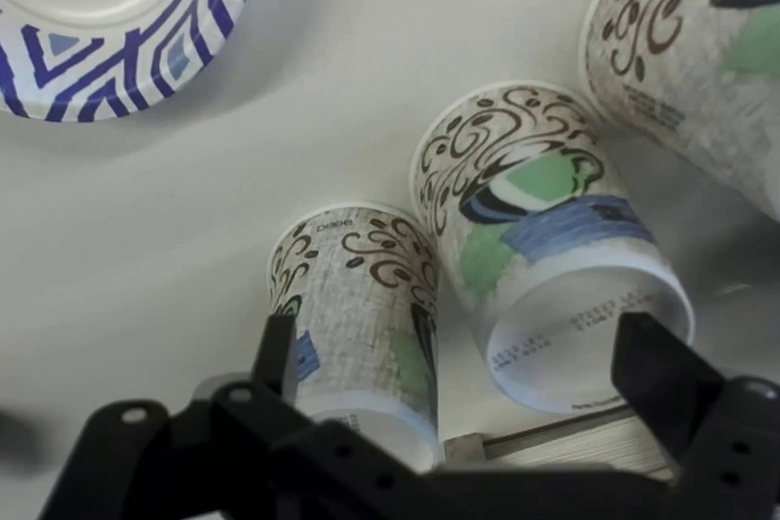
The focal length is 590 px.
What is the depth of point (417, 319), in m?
0.23
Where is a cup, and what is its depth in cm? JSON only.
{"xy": [555, 264], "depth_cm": 16.6}
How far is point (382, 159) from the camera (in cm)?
26.4
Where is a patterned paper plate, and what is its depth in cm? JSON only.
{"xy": [68, 40], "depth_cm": 22.8}
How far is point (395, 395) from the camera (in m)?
0.19
